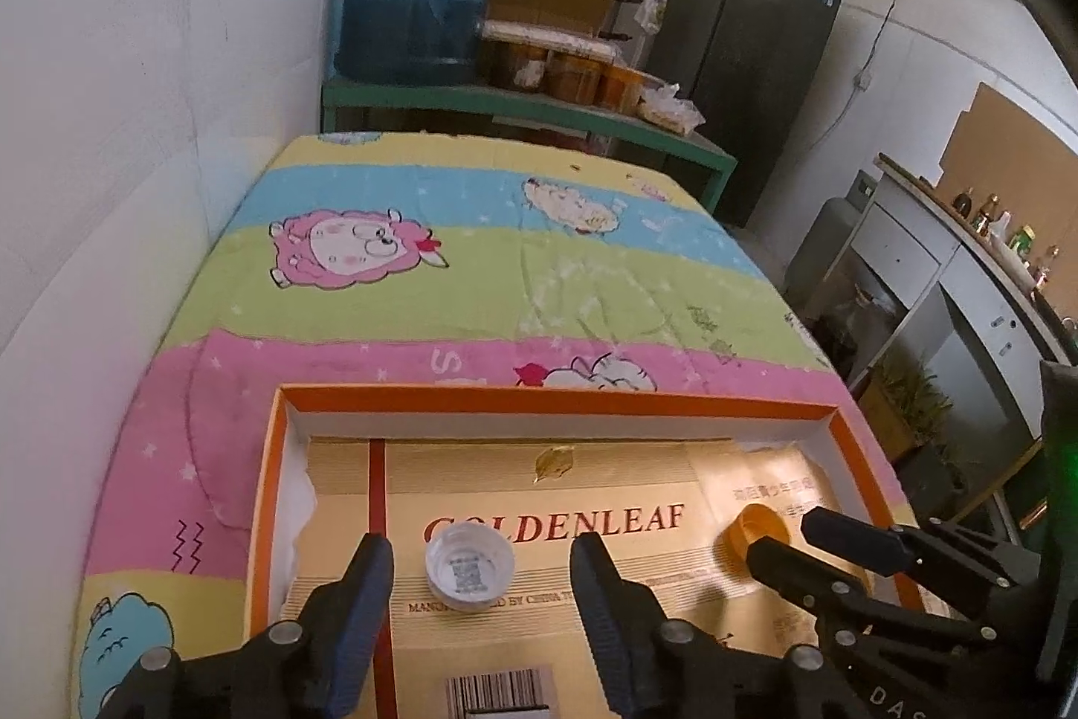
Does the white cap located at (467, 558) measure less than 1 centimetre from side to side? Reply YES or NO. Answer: NO
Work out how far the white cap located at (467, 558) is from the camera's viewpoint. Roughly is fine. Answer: about 0.15 metres
